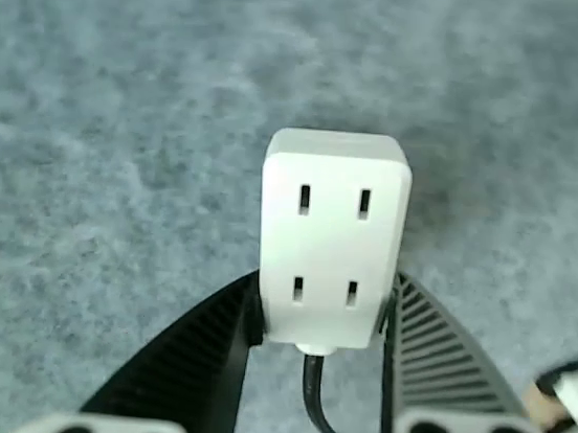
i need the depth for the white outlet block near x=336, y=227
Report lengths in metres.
About 0.11 metres.

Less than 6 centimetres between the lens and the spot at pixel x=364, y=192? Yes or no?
No.

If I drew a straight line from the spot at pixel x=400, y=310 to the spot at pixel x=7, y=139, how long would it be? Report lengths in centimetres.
About 10 centimetres.

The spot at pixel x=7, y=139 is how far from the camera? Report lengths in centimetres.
About 11 centimetres.

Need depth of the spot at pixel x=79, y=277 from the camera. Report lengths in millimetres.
About 130 millimetres.

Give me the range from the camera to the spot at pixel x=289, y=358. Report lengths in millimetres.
About 159 millimetres.

